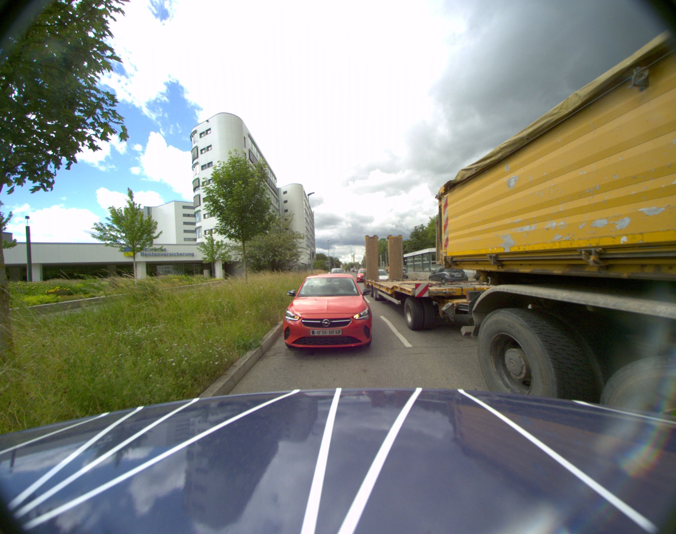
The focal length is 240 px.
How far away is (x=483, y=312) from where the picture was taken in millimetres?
2634

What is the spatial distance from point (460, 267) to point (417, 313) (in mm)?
2447

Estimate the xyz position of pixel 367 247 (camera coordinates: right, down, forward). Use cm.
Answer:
(168, -136, 1435)

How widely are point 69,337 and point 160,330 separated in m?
1.47

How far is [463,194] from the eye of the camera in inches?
116

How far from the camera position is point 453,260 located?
3161 millimetres

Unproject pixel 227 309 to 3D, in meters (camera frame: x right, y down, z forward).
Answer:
(-2.88, 1.02, 6.12)

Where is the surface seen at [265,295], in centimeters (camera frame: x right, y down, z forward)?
(-243, 84, 776)

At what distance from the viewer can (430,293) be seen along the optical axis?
18.0ft

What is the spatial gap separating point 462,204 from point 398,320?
17.1 ft

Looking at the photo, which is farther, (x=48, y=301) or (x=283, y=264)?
(x=283, y=264)

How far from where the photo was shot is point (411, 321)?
5371 millimetres

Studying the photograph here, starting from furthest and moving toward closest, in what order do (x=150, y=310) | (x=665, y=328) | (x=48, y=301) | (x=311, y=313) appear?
(x=48, y=301) → (x=150, y=310) → (x=311, y=313) → (x=665, y=328)

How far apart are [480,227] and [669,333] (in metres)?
1.52

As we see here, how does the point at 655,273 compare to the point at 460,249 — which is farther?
the point at 460,249

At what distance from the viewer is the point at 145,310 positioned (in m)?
5.63

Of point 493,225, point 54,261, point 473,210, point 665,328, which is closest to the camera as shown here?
point 665,328

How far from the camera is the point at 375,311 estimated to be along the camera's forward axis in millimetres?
8871

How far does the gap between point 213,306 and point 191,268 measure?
42099 millimetres

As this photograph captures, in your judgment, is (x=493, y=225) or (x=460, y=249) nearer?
(x=493, y=225)

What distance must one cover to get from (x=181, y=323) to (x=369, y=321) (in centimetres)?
419

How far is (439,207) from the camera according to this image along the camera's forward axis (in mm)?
3580

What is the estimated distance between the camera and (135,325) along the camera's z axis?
5.25 meters
